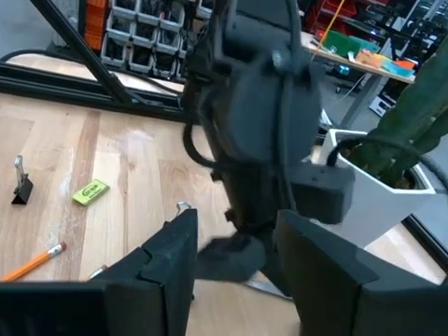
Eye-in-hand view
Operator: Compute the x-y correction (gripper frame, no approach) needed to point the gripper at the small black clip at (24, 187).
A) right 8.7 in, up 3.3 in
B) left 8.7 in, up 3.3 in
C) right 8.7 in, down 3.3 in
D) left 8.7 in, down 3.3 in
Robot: D)
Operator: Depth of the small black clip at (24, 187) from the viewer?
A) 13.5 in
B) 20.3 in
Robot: A)
